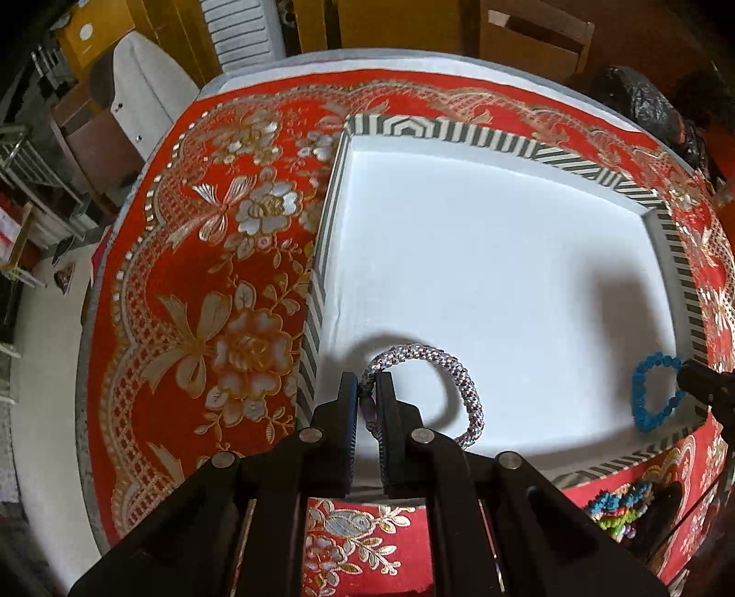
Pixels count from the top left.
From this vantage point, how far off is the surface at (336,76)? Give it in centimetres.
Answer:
25.2 cm.
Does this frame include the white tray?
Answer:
Yes.
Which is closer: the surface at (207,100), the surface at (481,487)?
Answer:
The surface at (481,487).
